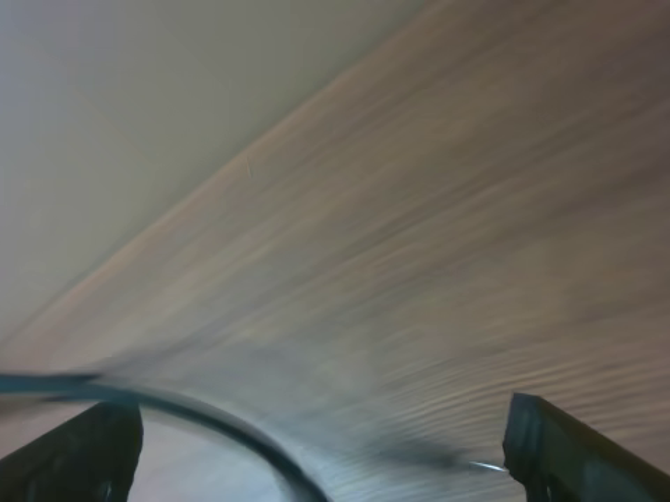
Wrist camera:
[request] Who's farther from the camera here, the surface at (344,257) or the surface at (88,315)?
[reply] The surface at (88,315)
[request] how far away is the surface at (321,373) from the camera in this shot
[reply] Approximately 11.0 in
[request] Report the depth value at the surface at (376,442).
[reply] Approximately 9.2 in
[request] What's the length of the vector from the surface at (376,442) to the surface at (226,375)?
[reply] Approximately 5.7 in
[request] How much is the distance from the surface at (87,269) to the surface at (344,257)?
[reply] Approximately 19.0 in
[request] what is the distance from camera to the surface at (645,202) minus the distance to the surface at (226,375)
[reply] Approximately -5.1 in
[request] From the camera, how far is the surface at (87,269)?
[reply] Approximately 25.1 in
